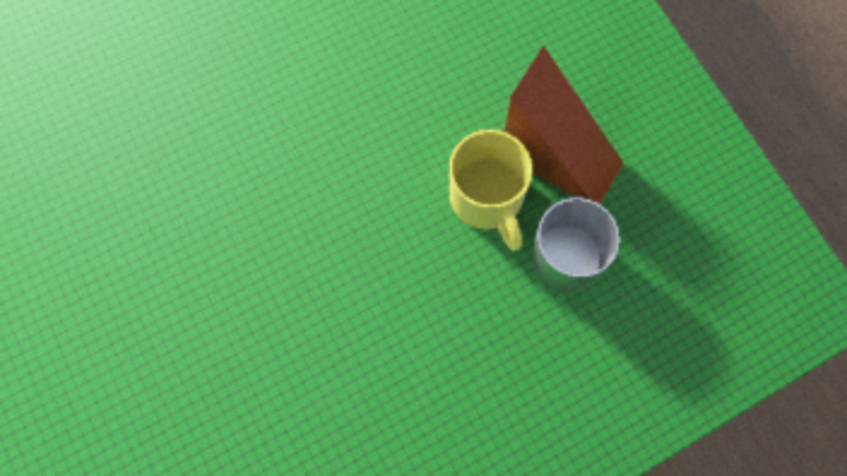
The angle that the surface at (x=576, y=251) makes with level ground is 0 deg.
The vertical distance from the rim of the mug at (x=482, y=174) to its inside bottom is 2.6 inches.
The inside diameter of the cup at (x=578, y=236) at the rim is 2.6 inches.
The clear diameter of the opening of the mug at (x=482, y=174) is 2.7 inches.
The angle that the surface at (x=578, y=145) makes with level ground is 51 deg.
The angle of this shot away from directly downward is 16 deg.
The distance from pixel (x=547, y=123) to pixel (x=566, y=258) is 5.2 inches.
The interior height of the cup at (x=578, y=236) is 2.7 inches.
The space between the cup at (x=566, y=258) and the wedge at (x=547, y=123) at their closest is 1.0 inches.
